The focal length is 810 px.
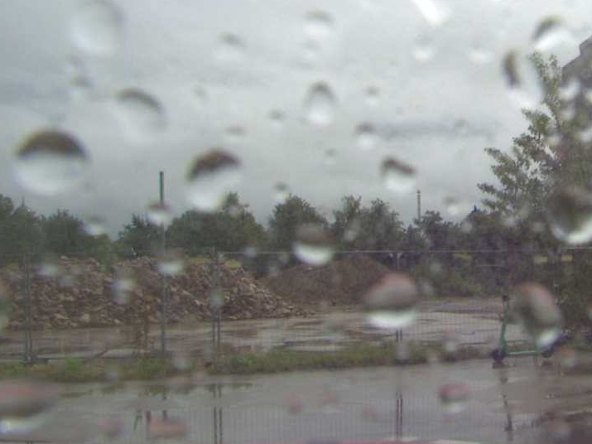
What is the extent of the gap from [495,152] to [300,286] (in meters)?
30.6

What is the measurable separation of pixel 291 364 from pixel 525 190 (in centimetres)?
664

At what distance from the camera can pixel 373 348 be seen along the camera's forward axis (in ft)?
49.6

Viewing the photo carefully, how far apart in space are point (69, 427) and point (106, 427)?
407 mm

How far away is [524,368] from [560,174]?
5.89 m

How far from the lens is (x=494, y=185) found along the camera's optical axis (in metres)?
18.0

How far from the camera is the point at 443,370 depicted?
46.5ft

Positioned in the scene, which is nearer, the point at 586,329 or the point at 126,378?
the point at 126,378

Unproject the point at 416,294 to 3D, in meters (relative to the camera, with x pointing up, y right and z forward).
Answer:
(-4.21, 7.44, 49.16)

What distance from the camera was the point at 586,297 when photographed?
17.1 meters

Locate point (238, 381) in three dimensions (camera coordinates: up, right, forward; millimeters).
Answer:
(-2580, -905, 13953)

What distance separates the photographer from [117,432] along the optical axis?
8.95 m

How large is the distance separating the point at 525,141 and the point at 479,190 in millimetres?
1585

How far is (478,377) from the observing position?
12.6 metres

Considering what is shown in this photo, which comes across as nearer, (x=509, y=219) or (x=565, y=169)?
(x=565, y=169)

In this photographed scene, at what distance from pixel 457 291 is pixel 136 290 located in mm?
24325

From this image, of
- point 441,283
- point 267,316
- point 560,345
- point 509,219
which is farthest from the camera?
point 441,283

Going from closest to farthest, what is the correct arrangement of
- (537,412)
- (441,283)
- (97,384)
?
(537,412), (97,384), (441,283)

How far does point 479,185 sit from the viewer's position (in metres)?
18.0

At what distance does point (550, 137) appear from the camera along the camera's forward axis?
16.9m

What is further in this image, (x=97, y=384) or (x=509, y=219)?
(x=509, y=219)

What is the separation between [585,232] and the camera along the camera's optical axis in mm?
17222

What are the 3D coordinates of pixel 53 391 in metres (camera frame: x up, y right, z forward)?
(-2.37, -3.41, 12.52)
